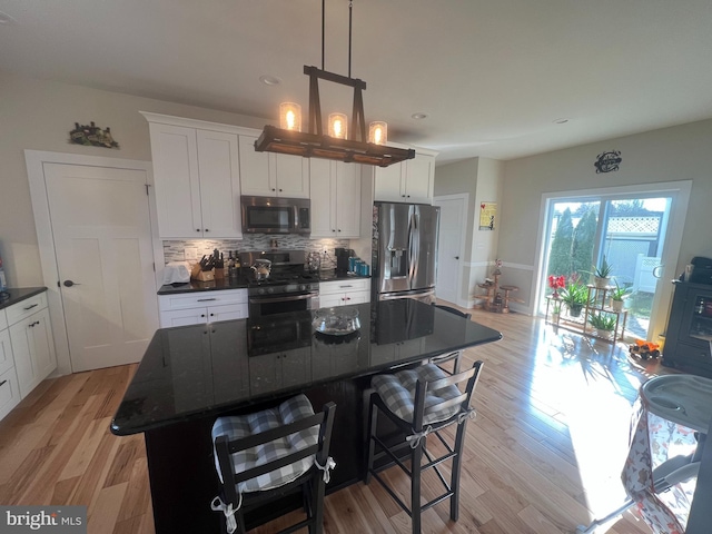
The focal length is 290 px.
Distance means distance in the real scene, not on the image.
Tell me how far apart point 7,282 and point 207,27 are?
113 inches

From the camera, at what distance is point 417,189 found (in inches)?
151

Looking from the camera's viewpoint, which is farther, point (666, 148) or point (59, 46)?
point (666, 148)

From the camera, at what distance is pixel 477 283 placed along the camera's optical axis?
216 inches

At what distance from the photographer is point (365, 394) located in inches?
65.7

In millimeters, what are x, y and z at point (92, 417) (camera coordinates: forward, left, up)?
(2285, 2053, -1176)

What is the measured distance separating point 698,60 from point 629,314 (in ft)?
10.3

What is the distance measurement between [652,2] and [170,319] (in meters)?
3.94

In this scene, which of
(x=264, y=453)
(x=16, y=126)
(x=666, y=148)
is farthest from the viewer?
(x=666, y=148)

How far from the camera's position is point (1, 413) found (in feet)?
6.82

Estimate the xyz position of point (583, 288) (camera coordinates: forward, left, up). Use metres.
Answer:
(4.22, -3.28, -0.31)

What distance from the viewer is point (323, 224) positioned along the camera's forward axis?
361 centimetres

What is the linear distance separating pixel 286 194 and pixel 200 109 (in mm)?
1204

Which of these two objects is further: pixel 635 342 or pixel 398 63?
pixel 635 342

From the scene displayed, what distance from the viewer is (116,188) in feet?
9.42

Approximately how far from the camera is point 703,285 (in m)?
3.02

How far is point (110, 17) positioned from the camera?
5.62 feet

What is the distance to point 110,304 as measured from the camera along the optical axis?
2.98 metres

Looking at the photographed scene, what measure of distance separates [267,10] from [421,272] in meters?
2.95

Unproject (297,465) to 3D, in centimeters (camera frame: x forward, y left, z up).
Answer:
(107, 21, -73)

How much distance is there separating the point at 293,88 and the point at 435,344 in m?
2.43

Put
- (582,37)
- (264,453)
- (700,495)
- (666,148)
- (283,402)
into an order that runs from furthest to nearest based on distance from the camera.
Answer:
1. (666,148)
2. (582,37)
3. (283,402)
4. (264,453)
5. (700,495)

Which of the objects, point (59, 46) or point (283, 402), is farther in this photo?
point (59, 46)
